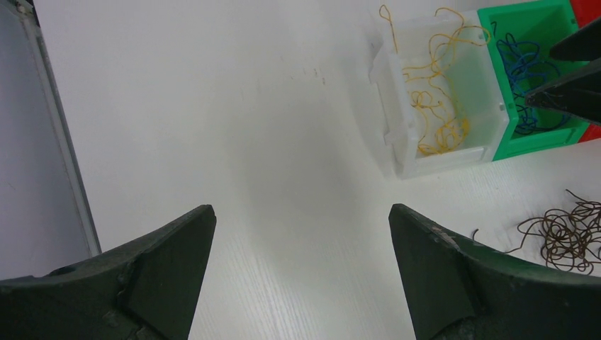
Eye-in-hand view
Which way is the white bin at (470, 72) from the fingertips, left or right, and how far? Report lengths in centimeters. right by 20.8
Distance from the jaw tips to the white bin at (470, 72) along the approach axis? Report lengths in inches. 9.9
